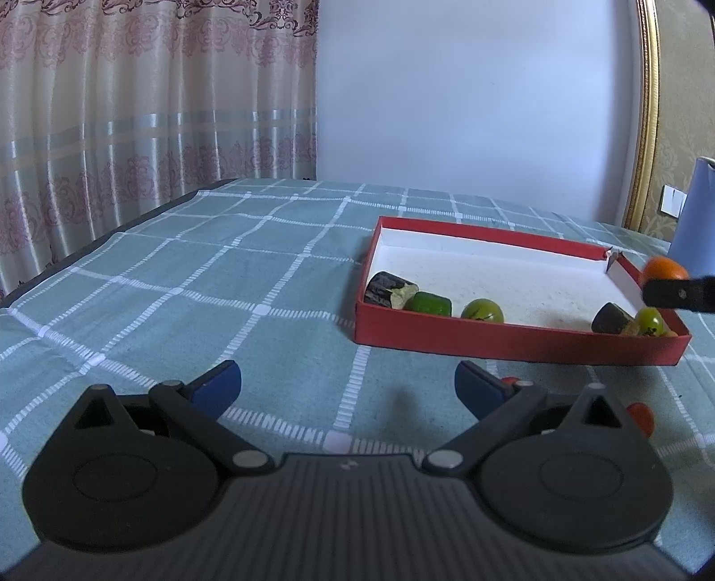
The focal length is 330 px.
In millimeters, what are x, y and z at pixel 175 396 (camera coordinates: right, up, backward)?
(-50, -33, -83)

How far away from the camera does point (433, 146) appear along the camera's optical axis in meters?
1.096

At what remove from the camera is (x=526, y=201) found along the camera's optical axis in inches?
40.23

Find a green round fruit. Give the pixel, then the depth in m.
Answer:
(481, 310), 0.215 m

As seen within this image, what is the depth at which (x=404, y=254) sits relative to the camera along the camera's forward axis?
363mm

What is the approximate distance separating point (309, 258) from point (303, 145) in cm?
111.1

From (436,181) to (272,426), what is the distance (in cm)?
113.9

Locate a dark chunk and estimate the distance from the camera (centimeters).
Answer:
[388,288], 23.4 centimeters

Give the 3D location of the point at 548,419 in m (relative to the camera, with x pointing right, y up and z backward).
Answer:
(0.060, -0.041, -0.081)

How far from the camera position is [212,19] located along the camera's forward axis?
2.228 ft

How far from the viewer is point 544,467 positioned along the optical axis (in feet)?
0.167

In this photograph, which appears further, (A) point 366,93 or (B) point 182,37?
(A) point 366,93

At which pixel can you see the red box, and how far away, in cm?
(492, 336), 20.5 cm

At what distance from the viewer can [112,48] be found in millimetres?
528

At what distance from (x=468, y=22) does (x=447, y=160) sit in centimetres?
53.4

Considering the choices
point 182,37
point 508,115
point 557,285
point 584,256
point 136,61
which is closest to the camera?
point 557,285

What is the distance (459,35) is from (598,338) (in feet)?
3.747

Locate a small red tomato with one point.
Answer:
[640, 414]

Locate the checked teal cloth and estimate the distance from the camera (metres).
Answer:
(222, 286), 0.291 metres

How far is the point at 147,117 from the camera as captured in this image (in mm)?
688

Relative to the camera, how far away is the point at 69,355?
0.182 meters

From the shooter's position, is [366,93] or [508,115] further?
[366,93]
